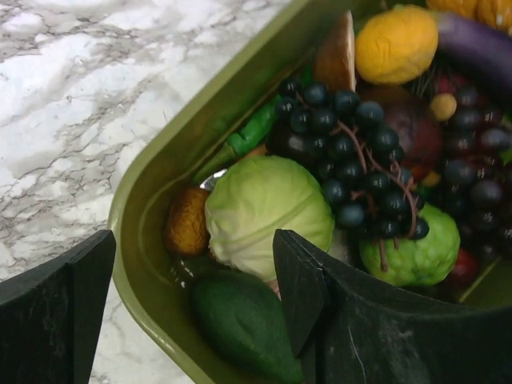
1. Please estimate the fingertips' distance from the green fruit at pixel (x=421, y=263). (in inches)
About 7.5 in from the green fruit at pixel (x=421, y=263).
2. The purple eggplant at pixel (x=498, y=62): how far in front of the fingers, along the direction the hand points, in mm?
Around 171 mm to go.
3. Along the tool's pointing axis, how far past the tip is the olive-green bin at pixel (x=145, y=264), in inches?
Approx. 1.3 in.
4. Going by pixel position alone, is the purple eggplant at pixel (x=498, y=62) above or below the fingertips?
The purple eggplant at pixel (x=498, y=62) appears above the fingertips in the photo.
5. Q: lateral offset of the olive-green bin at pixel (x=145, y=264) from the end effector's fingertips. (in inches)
Roughly 1.4 in to the left for the olive-green bin at pixel (x=145, y=264).
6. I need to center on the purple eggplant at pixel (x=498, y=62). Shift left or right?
Pretty sure it's right.
